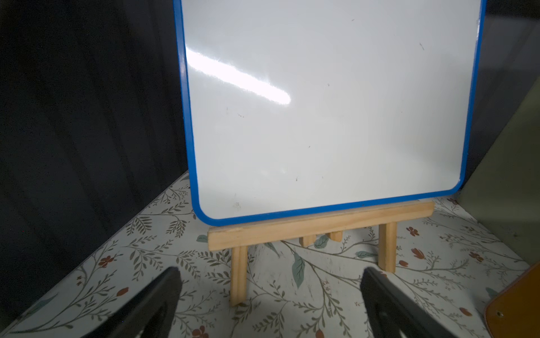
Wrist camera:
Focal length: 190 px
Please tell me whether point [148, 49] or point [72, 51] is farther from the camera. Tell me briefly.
Comparing point [72, 51] and point [148, 49], the more distant object is point [148, 49].

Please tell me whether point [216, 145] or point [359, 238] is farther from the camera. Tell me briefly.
Comparing point [359, 238] and point [216, 145], the more distant object is point [359, 238].

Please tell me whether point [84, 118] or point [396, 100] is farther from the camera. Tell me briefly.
Comparing point [396, 100] and point [84, 118], the more distant object is point [84, 118].

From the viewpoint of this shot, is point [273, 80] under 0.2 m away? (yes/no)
Yes

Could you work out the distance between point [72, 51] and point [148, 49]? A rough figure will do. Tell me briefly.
The Euclidean distance from point [72, 51] to point [148, 49] measures 0.11 m.

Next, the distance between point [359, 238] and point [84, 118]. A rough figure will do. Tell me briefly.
A string stretched from point [359, 238] to point [84, 118] would measure 0.39 m.

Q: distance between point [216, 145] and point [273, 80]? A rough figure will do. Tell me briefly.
distance from point [216, 145] to point [273, 80] is roughly 0.06 m

